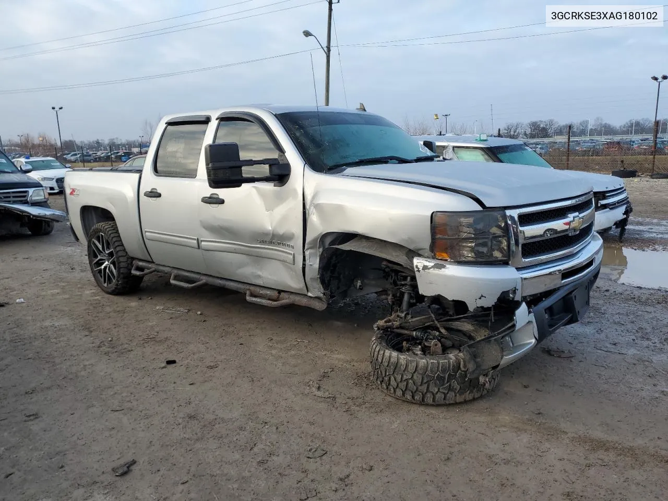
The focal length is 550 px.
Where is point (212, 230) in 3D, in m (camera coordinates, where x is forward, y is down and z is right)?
(4.58, -0.16, -1.02)

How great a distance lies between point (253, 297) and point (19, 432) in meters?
1.84

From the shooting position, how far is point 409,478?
268cm

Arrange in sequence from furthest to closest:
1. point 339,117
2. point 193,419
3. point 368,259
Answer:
point 339,117
point 368,259
point 193,419

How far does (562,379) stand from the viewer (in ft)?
12.3

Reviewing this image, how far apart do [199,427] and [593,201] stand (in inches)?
127

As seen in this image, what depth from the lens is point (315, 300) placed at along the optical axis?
13.1 feet

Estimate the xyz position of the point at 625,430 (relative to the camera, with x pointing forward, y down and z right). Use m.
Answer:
(3.05, 1.00, 1.63)

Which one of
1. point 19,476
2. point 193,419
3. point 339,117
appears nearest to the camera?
point 19,476

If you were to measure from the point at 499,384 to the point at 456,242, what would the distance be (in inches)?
47.4

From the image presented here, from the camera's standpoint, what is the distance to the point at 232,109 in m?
4.69

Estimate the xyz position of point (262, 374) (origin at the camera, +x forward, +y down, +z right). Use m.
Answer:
(3.94, 0.90, -0.51)

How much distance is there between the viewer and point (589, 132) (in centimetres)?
5344

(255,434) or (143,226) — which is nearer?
(255,434)

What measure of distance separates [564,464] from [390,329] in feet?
4.20

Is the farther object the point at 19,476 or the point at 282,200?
the point at 282,200

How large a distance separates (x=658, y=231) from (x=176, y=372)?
868cm

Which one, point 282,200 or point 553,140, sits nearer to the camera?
point 282,200

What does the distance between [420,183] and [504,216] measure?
562 mm

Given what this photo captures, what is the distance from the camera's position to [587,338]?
4465mm

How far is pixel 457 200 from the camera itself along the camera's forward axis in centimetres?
309

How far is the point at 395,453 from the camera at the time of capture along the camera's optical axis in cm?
289

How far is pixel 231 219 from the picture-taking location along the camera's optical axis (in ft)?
14.4
